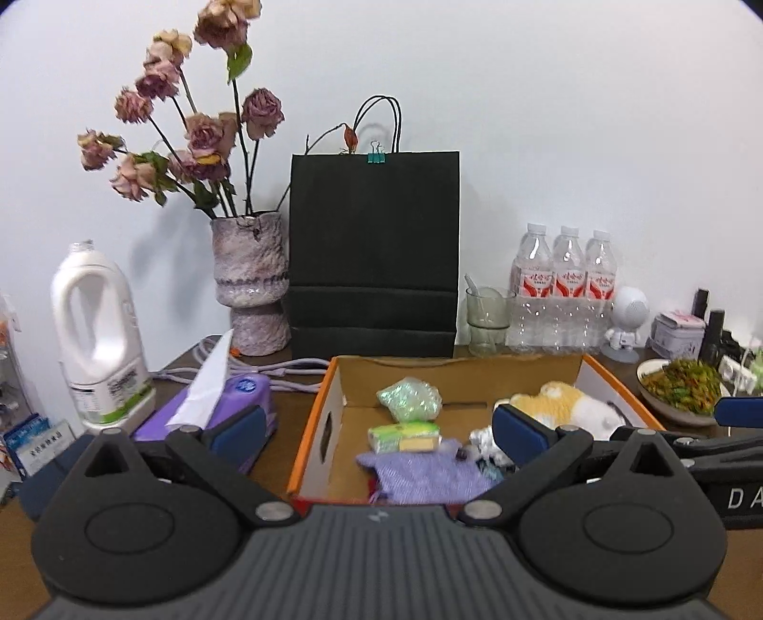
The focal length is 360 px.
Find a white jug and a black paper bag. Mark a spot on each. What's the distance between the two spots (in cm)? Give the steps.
White jug: pixel (97, 334), depth ≈ 34.2 cm
Black paper bag: pixel (375, 252), depth ≈ 51.5 cm
Difference in the image plane ≈ 36.4 cm
Depth difference = 51.5 − 34.2 = 17.3 cm
Total distance = √(difference in the image plane² + depth difference²) = √(36.4² + 17.3²) = 40.3 cm
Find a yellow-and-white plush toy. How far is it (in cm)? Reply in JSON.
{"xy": [563, 408], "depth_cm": 33.2}
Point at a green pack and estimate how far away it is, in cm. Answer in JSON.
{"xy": [403, 437], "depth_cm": 33.2}
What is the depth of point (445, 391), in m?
0.431
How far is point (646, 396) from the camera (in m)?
0.389
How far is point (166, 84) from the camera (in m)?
0.327
